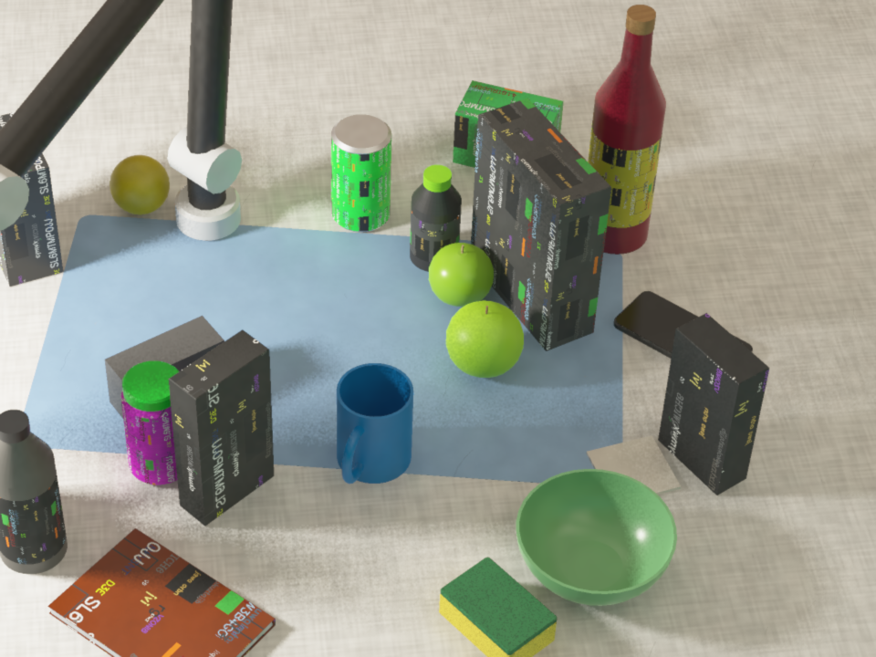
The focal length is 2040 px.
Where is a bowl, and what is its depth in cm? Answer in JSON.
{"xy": [596, 536], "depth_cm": 197.4}
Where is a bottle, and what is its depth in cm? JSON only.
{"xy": [433, 216], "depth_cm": 218.0}
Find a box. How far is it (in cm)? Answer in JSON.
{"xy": [539, 222], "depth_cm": 206.4}
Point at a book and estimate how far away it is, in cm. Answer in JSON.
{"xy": [158, 606], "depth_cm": 188.9}
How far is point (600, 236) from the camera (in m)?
2.076
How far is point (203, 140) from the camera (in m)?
2.180
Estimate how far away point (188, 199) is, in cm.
225.7
